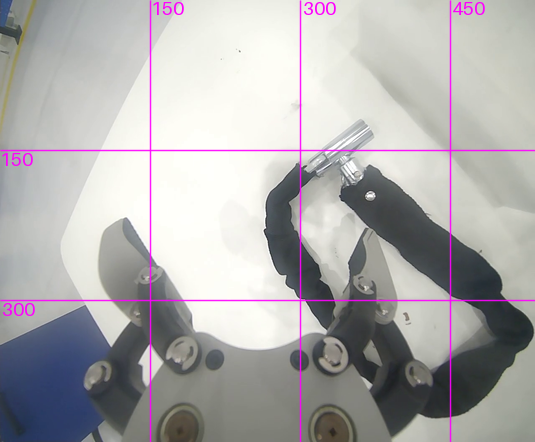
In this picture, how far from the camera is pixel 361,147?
161 mm
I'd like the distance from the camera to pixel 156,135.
243 mm
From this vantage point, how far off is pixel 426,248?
145 mm
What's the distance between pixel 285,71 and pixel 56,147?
2143 mm
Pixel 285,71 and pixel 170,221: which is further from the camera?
Pixel 170,221
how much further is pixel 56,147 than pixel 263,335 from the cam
1248 mm
